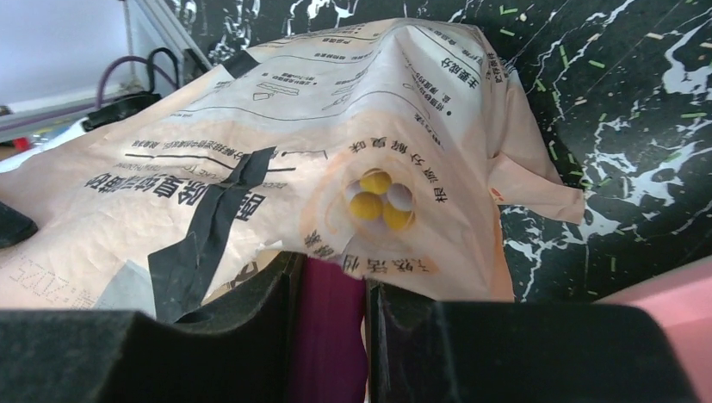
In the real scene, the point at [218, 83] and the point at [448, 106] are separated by 0.127 m, point to point.
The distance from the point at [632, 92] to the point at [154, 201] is 0.218 m.
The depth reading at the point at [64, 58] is 0.632 m.
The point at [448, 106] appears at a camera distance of 0.151 m.
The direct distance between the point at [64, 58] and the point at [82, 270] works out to 0.702 m.
